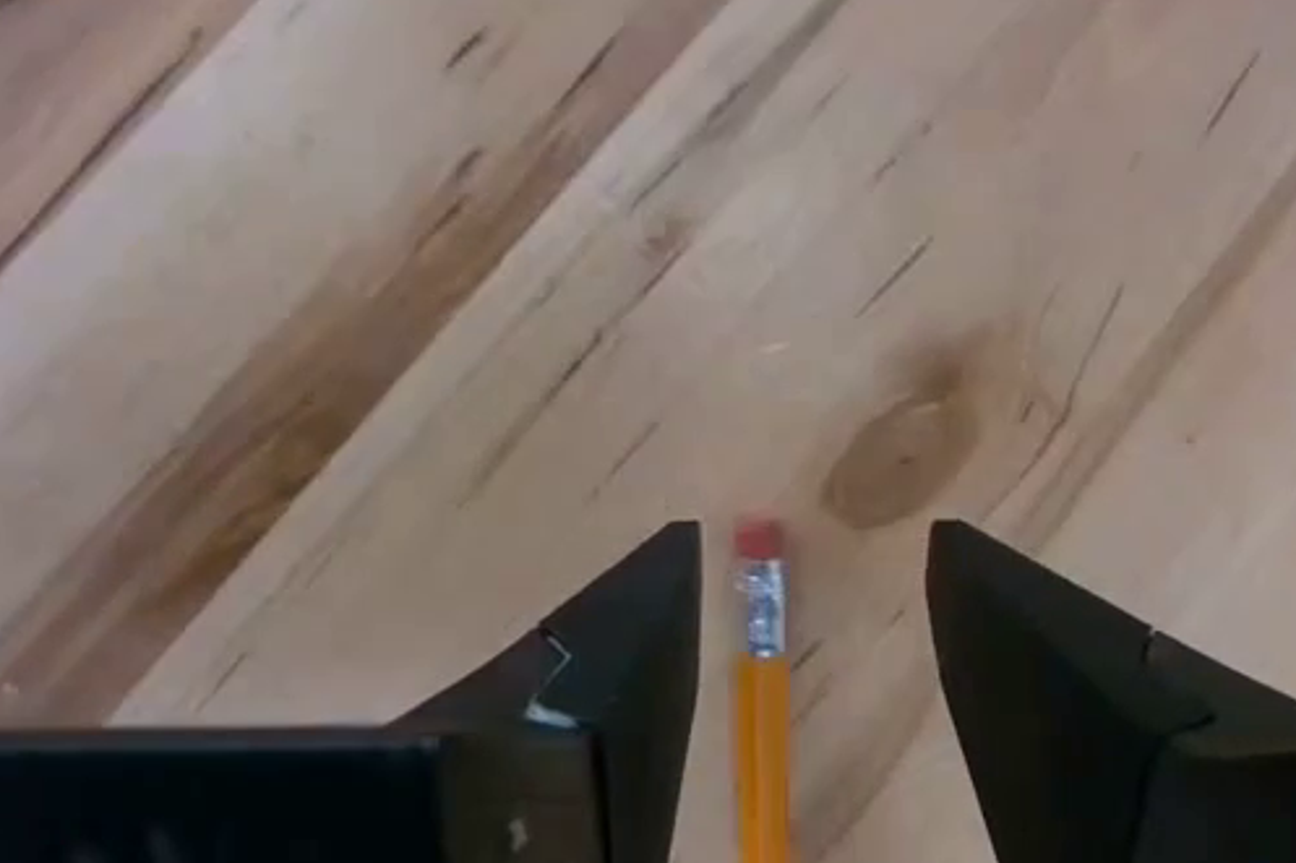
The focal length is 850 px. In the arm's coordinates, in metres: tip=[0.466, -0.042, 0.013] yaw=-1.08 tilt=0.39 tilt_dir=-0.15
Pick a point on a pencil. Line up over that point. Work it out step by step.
Pencil: at (762, 700)
Spot straight below the gripper: (786, 537)
Offset right in the picture ≈ -0.004 m
Offset up in the picture ≈ -0.025 m
Picture right, in the arm's axes = (cos(yaw), sin(yaw)) = (cos(-1.08), sin(-1.08)) = (0.471, -0.882)
Picture up, in the arm's axes = (-sin(yaw), cos(yaw)) = (0.882, 0.471)
Move = offset right × picture right + offset up × picture up = -0.004 × (0.471, -0.882) + (-0.025) × (0.882, 0.471) = (-0.024, -0.008) m
New position = tip + move = (0.466, -0.042) + (-0.024, -0.008) = (0.442, -0.050) m
Length of the move = √((-0.024)² + (-0.008)²) = 0.025 m
Lined up already (within 0.02 m)? 0.025 ≥ 0.02, so no
